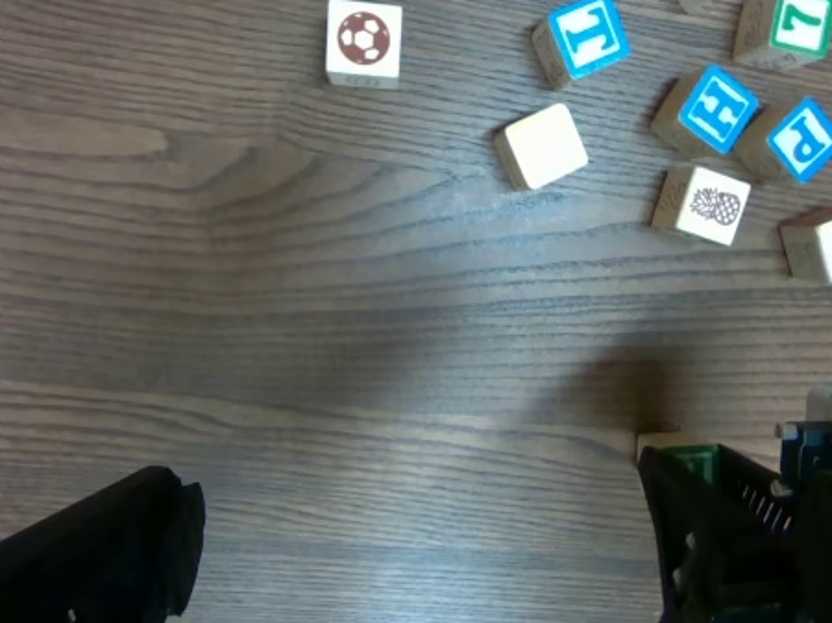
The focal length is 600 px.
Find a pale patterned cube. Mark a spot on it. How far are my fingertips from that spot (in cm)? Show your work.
Where the fingertips would meet: at (470, 505), depth: about 9.5 cm
Pale patterned cube: at (703, 196), depth: about 27.8 cm
Forward = object depth - fingertip depth = 27.8 - 9.5 = 18.3 cm
Right of the fingertips: about 10.6 cm
Down from the fingertips: about -7.8 cm
Straight-line distance = sqrt(forward^2 + right^2 + down^2) = sqrt(18.3^2 + 10.6^2 + (-7.8)^2) = 22.5 cm
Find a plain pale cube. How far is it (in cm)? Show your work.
Position in the image: (538, 143)
Edges: (506, 165), (576, 131)
Size in pixels = sqrt((576 - 506)^2 + (165 - 131)^2) = 78 px
Real size: about 3.4 cm
Depth = focal length * real size / size in pixels = 600 * 3.4 / 78 = 26.2 cm
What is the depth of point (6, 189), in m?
0.265
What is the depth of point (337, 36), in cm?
24.7
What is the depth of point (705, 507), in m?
0.224
